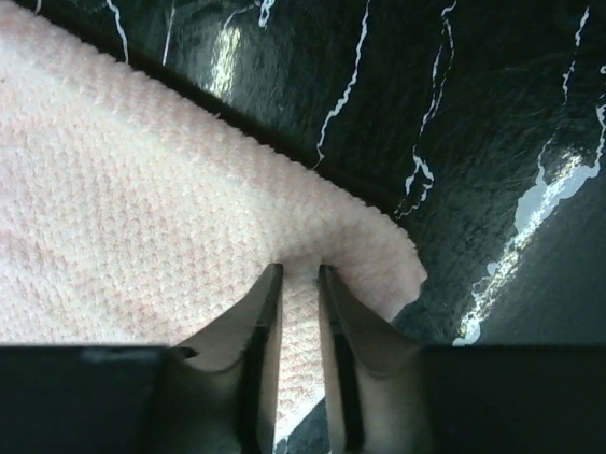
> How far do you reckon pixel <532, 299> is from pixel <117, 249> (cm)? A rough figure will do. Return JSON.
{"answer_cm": 15}
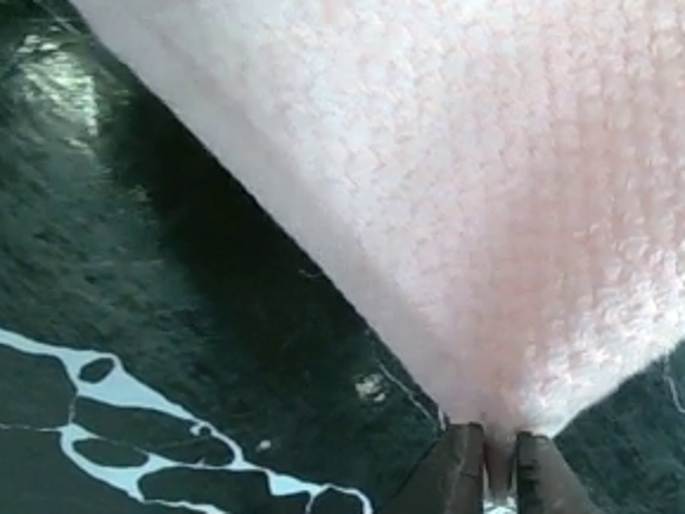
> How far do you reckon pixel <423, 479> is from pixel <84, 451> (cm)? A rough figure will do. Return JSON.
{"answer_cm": 10}
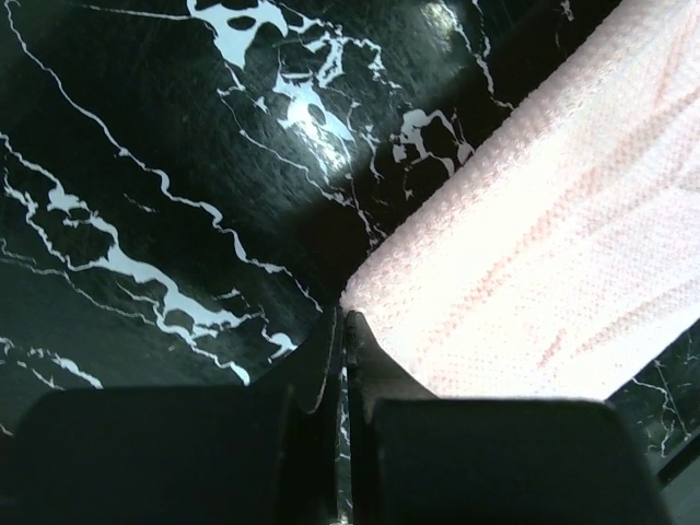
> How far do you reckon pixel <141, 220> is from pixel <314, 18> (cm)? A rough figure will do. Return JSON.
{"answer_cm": 10}
